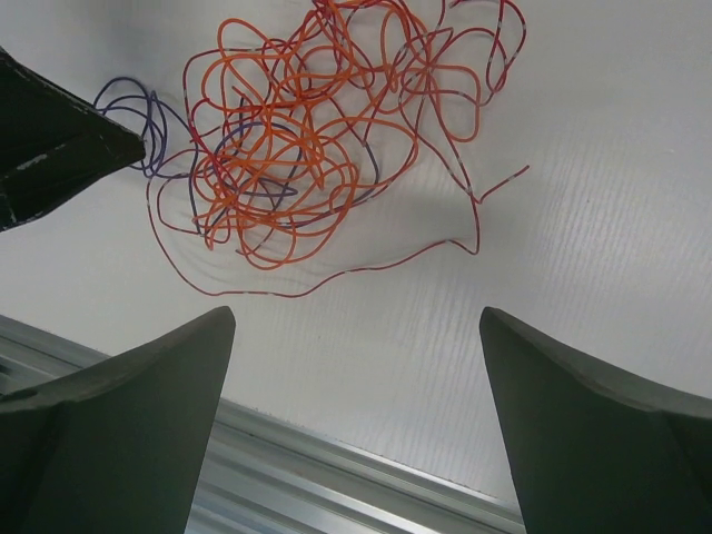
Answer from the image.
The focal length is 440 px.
What's the depth to the point at [567, 478]? Tell me briefly.
It's about 8.6 cm away.
Distance of the point at [683, 231] from camera < 12 cm? Write 1 for yes and 0 for no.
0
Give me the depth of the point at [269, 26]. Tell me briefly.
The camera is 25.7 cm from the point at [269, 26].
Distance from the point at [362, 484] to the point at [455, 16]? Tell me briefly.
About 30.2 cm apart.
What is the distance between the camera and the point at [362, 484]? Tell me briefly.
Estimated at 30.3 cm.
Report the depth value at the point at [423, 324]. Tell me briefly.
The point at [423, 324] sits about 26.7 cm away.
Tell me how far it is between the point at [269, 26] and the point at [567, 478]. Tell me briefly.
I'd say 27.0 cm.
